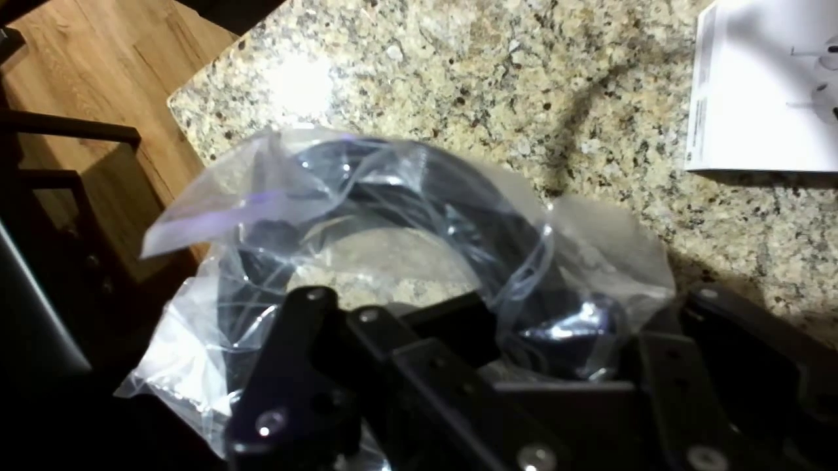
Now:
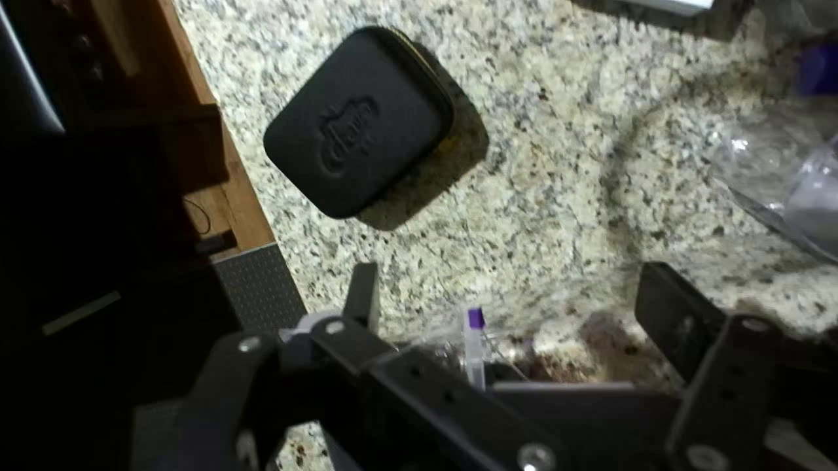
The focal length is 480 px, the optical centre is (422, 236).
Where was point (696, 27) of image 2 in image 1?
out of view
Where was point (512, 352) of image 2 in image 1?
out of view
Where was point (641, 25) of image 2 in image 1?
[798, 187]
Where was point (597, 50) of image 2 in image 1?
[755, 220]
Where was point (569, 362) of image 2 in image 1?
out of view
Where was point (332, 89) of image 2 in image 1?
hidden
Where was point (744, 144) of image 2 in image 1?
out of view
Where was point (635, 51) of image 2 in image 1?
[798, 214]
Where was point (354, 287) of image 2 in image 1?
on the gripper
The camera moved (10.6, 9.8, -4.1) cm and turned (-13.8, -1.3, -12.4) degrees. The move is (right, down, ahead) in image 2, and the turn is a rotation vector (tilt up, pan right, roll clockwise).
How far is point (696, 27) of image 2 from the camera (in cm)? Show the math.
In image 1: out of view, so can't triangulate
Depth by eye ≈ 33.0 cm
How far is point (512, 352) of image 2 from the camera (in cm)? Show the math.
In image 1: out of view, so can't triangulate
Depth by eye ≈ 31.6 cm
